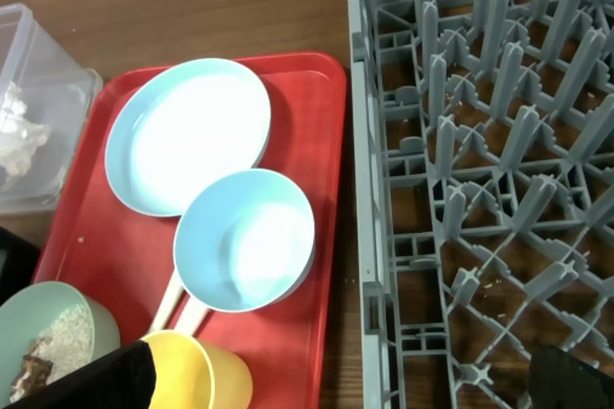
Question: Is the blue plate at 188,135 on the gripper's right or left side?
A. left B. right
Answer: A. left

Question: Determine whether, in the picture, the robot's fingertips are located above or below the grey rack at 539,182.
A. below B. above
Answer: A. below

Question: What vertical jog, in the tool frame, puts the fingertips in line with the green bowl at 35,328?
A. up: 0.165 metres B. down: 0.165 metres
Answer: B. down: 0.165 metres

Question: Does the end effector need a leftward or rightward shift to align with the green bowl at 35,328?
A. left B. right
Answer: A. left

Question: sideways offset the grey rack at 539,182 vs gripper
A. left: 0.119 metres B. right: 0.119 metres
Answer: B. right: 0.119 metres

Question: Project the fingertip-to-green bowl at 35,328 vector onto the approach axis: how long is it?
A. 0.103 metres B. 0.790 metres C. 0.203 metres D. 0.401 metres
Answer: C. 0.203 metres

